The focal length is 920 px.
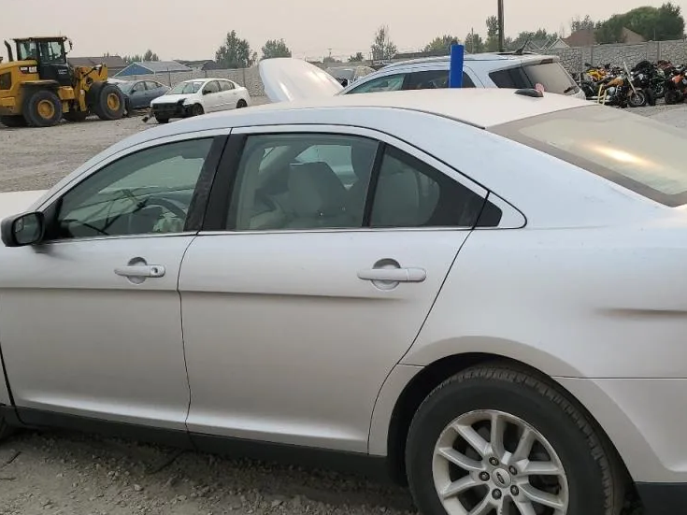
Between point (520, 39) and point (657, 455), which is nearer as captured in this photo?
point (657, 455)

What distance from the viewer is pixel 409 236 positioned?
119 inches

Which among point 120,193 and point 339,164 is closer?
point 339,164

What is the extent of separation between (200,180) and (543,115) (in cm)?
134

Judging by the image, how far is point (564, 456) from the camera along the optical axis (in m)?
2.69

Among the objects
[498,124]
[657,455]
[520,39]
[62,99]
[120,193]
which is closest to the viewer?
[657,455]

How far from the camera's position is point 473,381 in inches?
111

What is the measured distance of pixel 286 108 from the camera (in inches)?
144

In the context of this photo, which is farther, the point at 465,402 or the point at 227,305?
the point at 227,305

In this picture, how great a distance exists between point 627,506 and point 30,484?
2.58 m

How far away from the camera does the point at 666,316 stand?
249 centimetres

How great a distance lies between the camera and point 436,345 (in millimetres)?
2875

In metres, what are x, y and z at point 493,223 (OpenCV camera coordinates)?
(0.47, -0.11, 2.87)

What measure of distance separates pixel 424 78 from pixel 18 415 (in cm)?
844

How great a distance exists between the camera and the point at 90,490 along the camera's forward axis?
404 cm

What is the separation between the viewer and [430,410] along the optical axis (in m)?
2.93

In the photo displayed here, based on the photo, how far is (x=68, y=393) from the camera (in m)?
4.02

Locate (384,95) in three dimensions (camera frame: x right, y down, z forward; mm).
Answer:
(161, -618, 3570)

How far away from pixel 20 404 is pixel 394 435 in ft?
6.46

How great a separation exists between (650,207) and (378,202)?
936mm

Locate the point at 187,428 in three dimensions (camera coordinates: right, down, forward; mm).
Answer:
(-609, 672, 3627)

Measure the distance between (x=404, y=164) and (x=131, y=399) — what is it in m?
1.54

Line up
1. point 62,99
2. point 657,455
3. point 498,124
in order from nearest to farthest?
point 657,455
point 498,124
point 62,99
